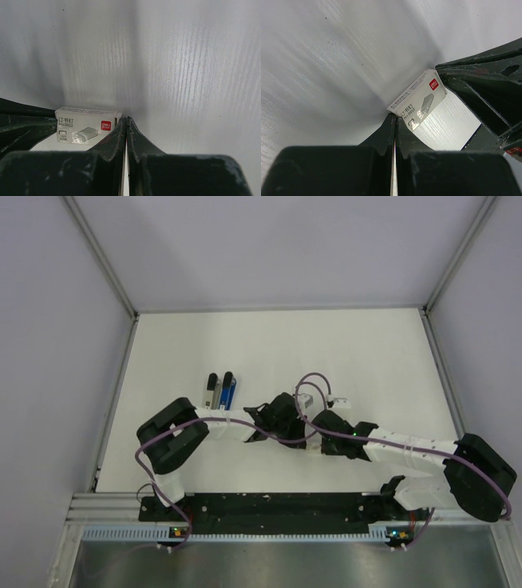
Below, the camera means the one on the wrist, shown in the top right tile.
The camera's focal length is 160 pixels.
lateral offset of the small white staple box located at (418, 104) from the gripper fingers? 2.1 cm to the right
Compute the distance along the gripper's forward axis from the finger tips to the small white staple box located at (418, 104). 0.6 cm
